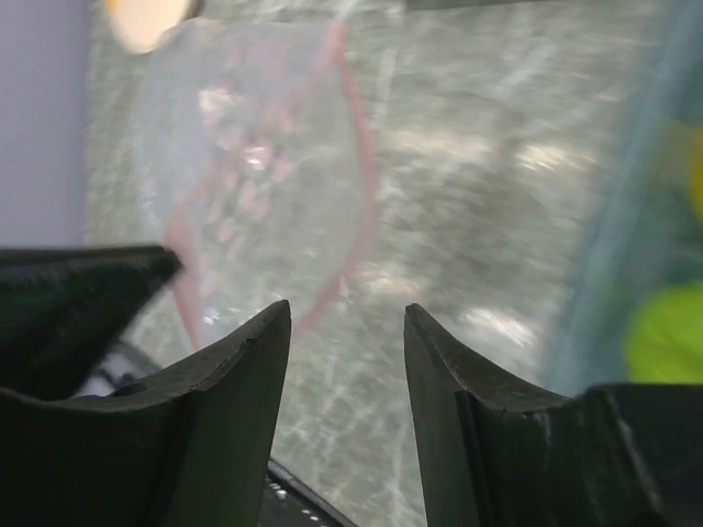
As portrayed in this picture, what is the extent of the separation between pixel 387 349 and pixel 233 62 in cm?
31.0

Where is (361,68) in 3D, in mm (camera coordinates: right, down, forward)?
(1, -148, 330)

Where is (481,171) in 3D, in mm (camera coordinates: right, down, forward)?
(80, -59, 283)

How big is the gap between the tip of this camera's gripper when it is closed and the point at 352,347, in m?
0.218

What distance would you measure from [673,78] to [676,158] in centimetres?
4.1

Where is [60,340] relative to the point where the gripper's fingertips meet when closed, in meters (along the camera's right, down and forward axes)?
(-0.117, 0.014, 0.026)

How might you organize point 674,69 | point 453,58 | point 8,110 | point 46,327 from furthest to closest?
point 8,110, point 453,58, point 674,69, point 46,327

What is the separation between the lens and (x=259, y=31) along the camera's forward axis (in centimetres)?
39.1

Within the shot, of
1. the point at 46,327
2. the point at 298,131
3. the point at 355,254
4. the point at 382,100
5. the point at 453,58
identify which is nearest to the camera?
the point at 46,327

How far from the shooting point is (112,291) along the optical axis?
0.185 m

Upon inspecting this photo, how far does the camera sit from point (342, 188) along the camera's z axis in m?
0.351

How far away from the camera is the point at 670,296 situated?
7.65 inches

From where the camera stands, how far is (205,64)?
44.1cm

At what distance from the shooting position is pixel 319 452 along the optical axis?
1.294 feet

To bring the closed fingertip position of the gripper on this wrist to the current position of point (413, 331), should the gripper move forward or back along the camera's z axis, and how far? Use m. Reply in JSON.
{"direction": "back", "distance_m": 0.029}

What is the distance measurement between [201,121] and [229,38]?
88 mm

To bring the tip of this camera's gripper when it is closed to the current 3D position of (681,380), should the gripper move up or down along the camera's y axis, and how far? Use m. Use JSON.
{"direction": "down", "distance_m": 0.031}

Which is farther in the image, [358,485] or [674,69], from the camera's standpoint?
[358,485]

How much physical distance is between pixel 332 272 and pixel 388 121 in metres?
0.130

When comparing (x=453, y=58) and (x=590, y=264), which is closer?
(x=590, y=264)

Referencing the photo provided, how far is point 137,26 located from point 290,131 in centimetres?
27.8

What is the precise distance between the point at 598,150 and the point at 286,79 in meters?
0.260

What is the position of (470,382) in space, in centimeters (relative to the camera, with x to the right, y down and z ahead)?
(2.1, 2.3, 8.0)

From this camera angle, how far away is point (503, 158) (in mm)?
274

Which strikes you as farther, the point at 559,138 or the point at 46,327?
the point at 559,138

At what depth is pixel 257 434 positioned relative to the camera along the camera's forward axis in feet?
0.353

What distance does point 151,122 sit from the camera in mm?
514
